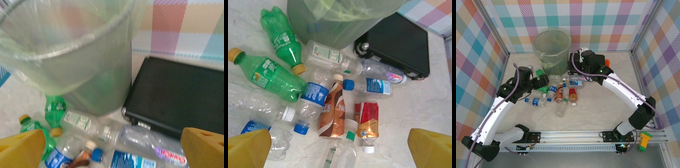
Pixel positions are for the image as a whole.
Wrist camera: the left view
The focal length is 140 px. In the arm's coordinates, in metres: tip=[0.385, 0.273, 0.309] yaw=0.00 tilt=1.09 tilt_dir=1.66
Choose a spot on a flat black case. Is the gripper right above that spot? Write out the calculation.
Flat black case: at (175, 94)
Spot straight below the gripper: (132, 167)
Offset right in the image ≈ 0.120 m
Offset up in the image ≈ 0.152 m
Image right, in the arm's axes = (cos(yaw), sin(yaw)) = (cos(0.00), sin(0.00)) = (1.000, 0.000)
Image up, in the arm's axes = (-sin(yaw), cos(yaw)) = (0.000, 1.000)
Move = offset right * image right + offset up * image up = 0.120 * (1.000, 0.000) + 0.152 * (0.000, 1.000) = (0.120, 0.152) m
Goal = tip + move = (0.385, 0.273) + (0.120, 0.152) = (0.505, 0.425) m
Distance to move = sqrt(0.120^2 + 0.152^2) = 0.194 m
Lined up (within 0.02 m)? 0.194 >= 0.02, so no
